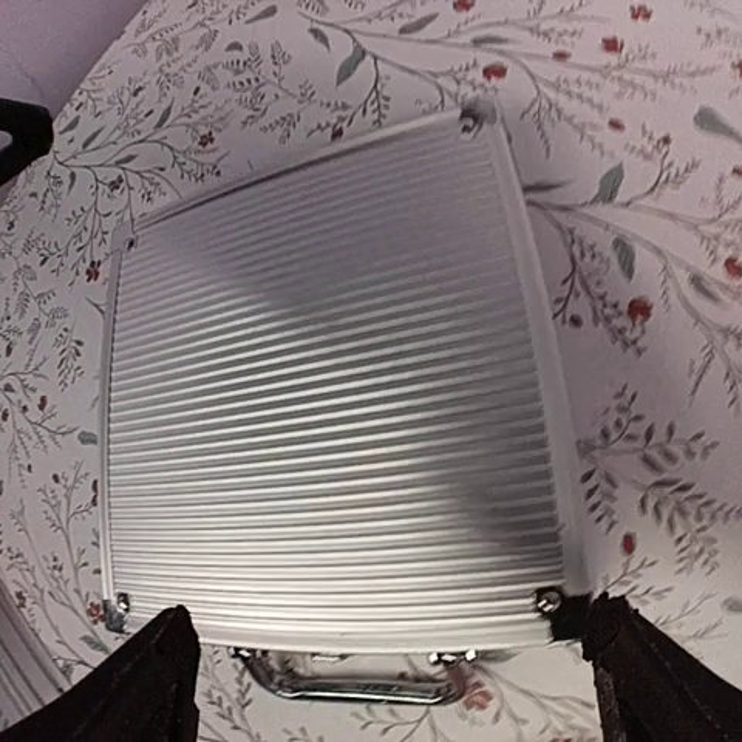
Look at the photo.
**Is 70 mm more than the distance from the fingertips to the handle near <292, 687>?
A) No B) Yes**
A

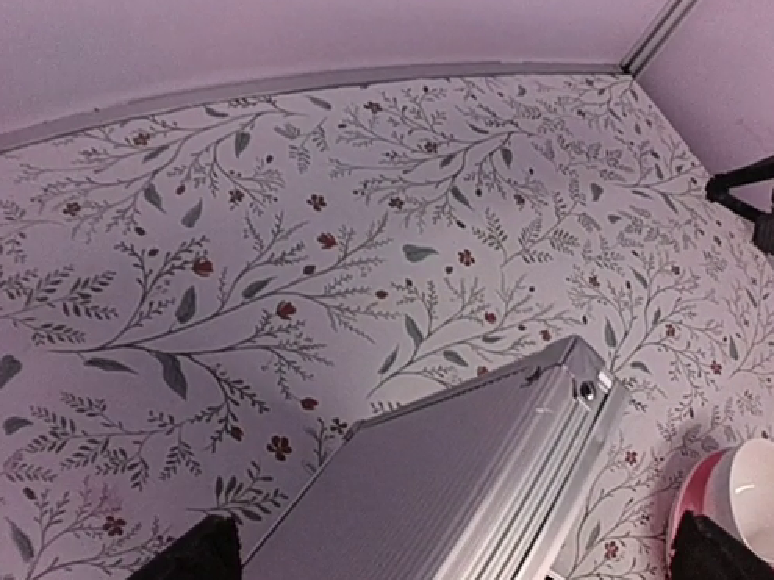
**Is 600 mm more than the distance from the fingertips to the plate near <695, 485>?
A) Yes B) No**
A

